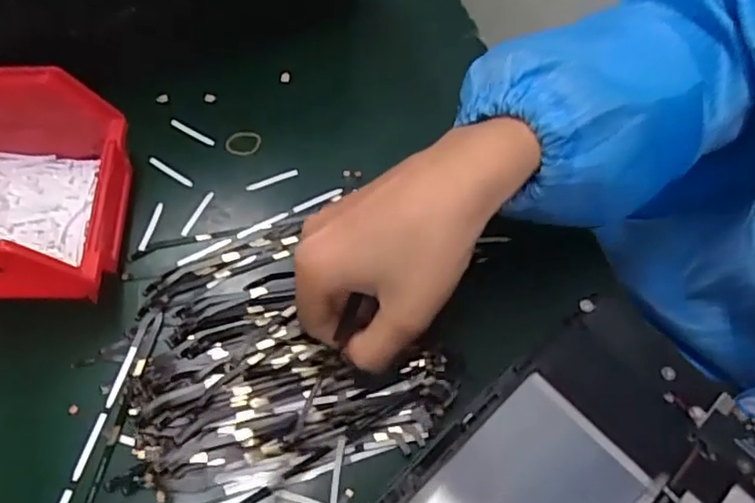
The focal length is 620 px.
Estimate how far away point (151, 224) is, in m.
0.349
